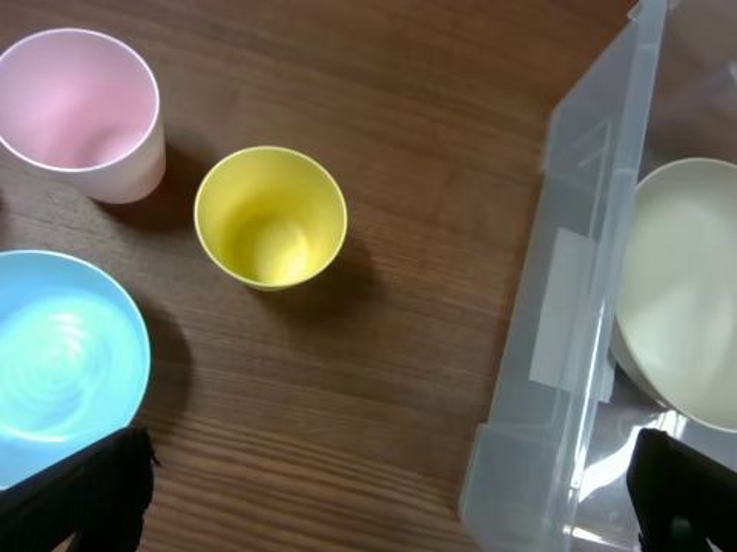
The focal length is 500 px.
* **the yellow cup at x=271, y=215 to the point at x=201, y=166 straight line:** 58mm
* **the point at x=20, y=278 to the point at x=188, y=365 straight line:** 102mm
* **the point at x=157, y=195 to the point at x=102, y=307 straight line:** 79mm
